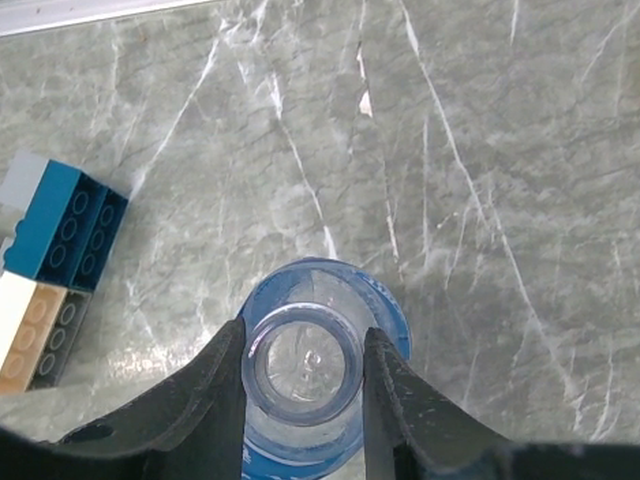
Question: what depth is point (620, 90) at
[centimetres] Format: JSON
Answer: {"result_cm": 35.2}

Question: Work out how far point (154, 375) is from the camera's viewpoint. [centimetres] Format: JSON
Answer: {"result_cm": 33.3}

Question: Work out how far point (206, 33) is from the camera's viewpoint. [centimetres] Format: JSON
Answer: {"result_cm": 37.3}

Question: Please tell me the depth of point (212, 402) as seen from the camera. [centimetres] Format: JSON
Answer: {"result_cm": 8.7}

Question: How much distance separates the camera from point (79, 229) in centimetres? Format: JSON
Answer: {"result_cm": 31.5}

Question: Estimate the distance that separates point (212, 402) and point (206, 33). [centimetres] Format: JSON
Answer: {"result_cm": 33.6}

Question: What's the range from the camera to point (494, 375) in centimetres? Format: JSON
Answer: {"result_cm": 32.3}

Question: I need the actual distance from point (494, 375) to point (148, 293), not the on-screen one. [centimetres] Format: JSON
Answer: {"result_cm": 22.4}

